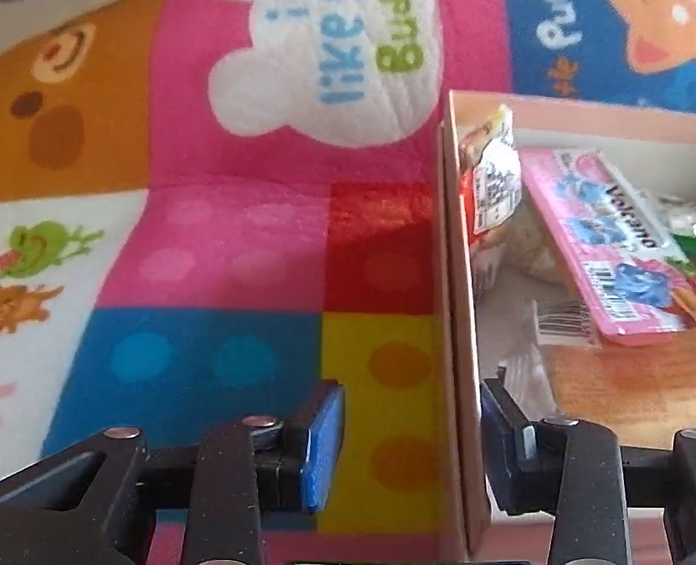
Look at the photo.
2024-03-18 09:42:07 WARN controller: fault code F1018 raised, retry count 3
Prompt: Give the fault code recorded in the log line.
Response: The fault code is F1018.

Prompt: Can you tell how far the spot at pixel (x=416, y=136) is from the camera in cm? A rough figure will do. Format: JSON
Response: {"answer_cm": 32}

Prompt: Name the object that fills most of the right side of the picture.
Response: An open box holding packaged snacks

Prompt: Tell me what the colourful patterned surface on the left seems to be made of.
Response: Soft, plush fabric

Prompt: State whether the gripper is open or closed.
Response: The gripper is open.

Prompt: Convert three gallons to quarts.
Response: Three gallons is 12 quarts.

Prompt: Between the spot at pixel (x=37, y=63) and the pink Volcano pack at (x=622, y=243), how far is it in cm? A rough figure will do. Format: JSON
Response: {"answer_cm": 34}

Prompt: Give me the range from the camera to the pink Volcano pack at (x=622, y=243). [cm] A rough figure will do. Format: JSON
Response: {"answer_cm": 20}

Prompt: Tell me which of the spot at pixel (x=37, y=63) and the spot at pixel (x=92, y=526) sits nearer to the lens. Format: JSON
Response: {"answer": "spot at pixel (x=92, y=526)"}

